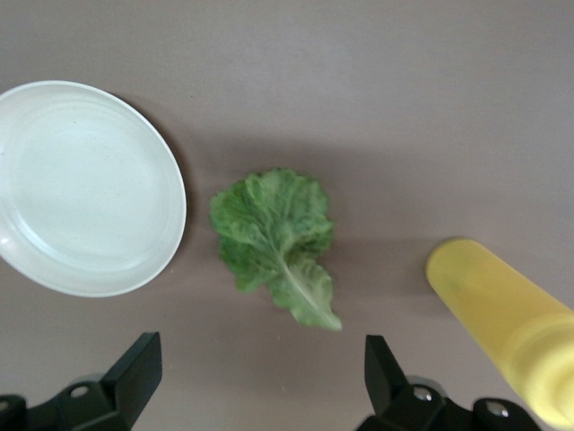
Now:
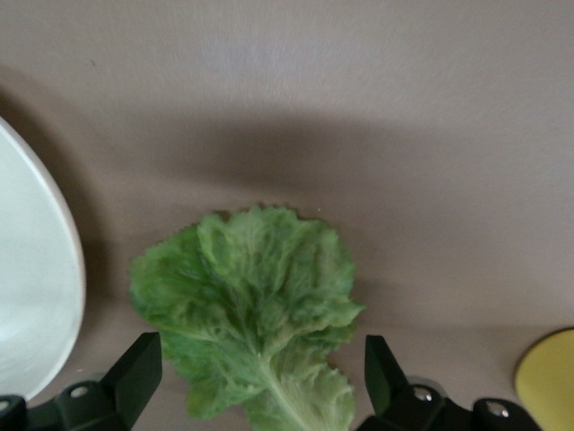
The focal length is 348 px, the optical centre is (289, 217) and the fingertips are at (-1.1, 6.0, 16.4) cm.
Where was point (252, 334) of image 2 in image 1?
[273, 239]
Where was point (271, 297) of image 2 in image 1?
[283, 218]
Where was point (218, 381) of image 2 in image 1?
[253, 271]
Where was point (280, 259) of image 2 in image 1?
[288, 198]
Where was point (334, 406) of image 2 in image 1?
[320, 287]
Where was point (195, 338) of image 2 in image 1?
[243, 242]
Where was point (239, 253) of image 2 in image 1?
[267, 193]
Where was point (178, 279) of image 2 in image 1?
[233, 210]
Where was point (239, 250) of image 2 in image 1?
[266, 191]
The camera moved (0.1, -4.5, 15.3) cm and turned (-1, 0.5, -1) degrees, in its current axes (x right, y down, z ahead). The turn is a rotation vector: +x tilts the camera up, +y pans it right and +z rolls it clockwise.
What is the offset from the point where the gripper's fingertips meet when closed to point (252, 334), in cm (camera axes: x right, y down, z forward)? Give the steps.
In image 1: (273, 239)
Lens distortion: small
With the camera's turn undone = (273, 239) rotated by (1, -0.5, 1) degrees = (270, 233)
Shift in y = 233 − 334 = -101 px
Pixels from centre = 233 − 217 = 16 px
Depth = (focal length × move down − pixels from centre × move ahead) / shift = (348 × (-4.5) − 16 × 15.3) / (-101) = (-1566 − 244.8) / (-101) = -1810.8 / (-101) = 17.9 cm
Right of the camera = (x − centre x) × depth / focal length = (252 − 289) × 17.9 / 348 = -1.9 cm
Down from the camera = (y − centre y) × depth / focal length = (334 − 217) × 17.9 / 348 = 6.0 cm
Offset = (right, down, depth) − fingertips = (-1.9, 6.0, 17.9) − (-1.1, 6.0, 16.4) = (-0.8, 0.0, 1.5) cm
Between the fingers? no
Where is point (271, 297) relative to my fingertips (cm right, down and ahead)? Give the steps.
In image 1: (283, 218)
Lens distortion: small
With the camera's turn undone = (283, 218) rotated by (1, -0.5, 1) degrees = (280, 212)
Shift in y = 212 − 297 = -85 px
Pixels from centre = 212 − 217 = -5 px
Depth = (focal length × move down − pixels from centre × move ahead) / shift = (348 × (-4.5) − (-5) × 15.3) / (-85) = (-1566 − (-76.5)) / (-85) = -1489.5 / (-85) = 17.5 cm
Right of the camera = (x − centre x) × depth / focal length = (271 − 289) × 17.5 / 348 = -0.9 cm
Down from the camera = (y − centre y) × depth / focal length = (297 − 217) × 17.5 / 348 = 4.0 cm
Offset = (right, down, depth) − fingertips = (-0.9, 4.0, 17.5) − (-1.1, 6.0, 16.4) = (0.2, -2.0, 1.1) cm
Between the fingers? maybe
